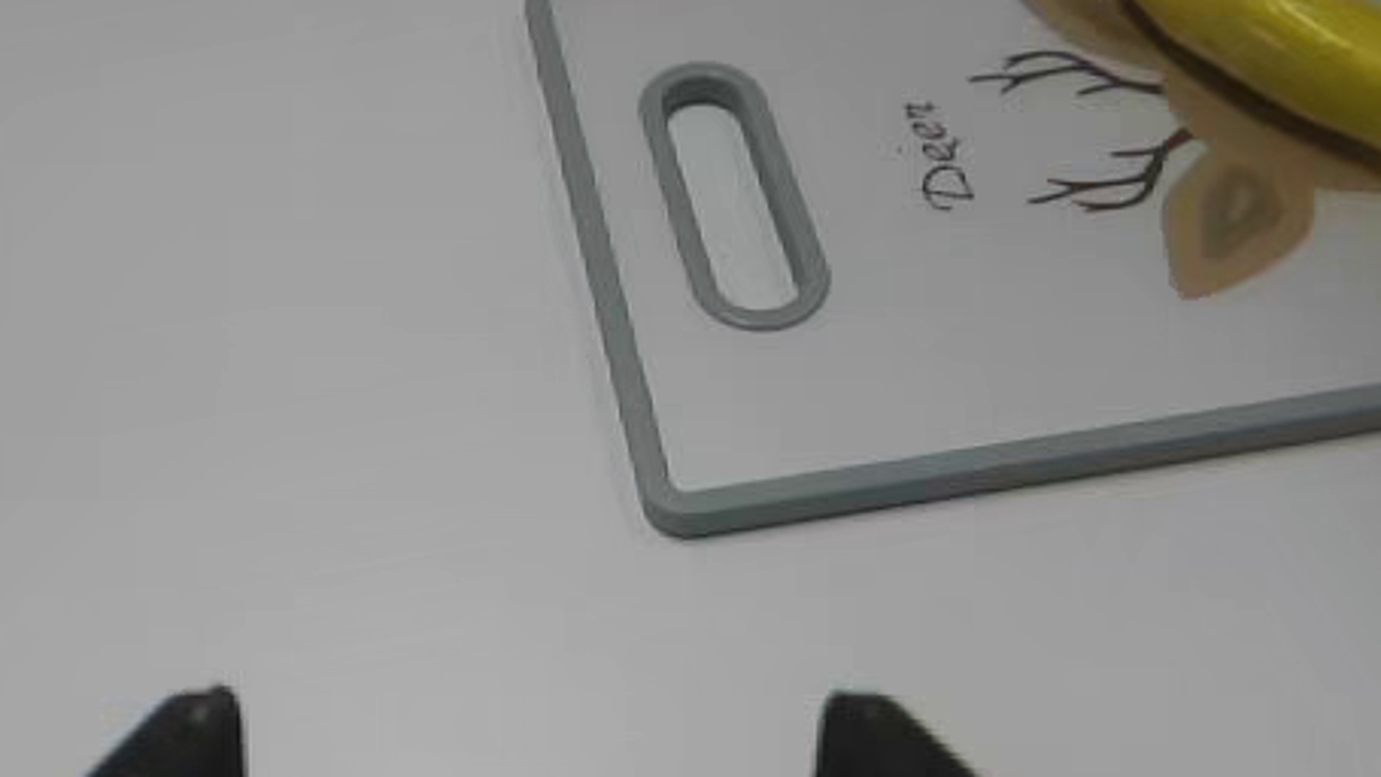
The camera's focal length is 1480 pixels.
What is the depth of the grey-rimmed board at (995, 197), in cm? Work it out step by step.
Real size ≈ 22.1 cm
Opposite edges: (587, 261), (1328, 145)
Size in pixels = sqrt((1328 - 587)^2 + (261 - 145)^2) = 750 px
Depth = focal length * real size / size in pixels = 1480 * 22.1 / 750 = 43.6 cm
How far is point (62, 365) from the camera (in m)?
0.438
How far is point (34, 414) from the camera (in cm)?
42.8
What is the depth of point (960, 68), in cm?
47.4
